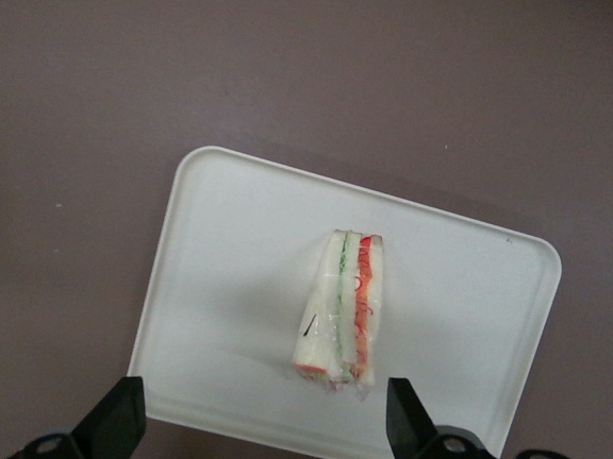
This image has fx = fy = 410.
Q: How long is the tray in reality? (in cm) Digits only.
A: 38.2
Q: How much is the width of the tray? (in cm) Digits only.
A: 26.9
